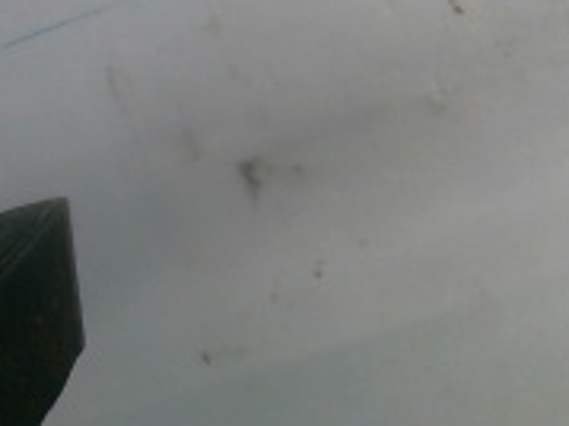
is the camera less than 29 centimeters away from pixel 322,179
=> Yep
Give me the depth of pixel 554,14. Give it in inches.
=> Roughly 5.2 inches
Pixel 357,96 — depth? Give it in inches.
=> Roughly 5.4 inches
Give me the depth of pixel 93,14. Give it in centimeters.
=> Roughly 13.5 centimeters
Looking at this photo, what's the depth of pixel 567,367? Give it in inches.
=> Roughly 6.0 inches
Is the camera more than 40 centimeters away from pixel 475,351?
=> Nope
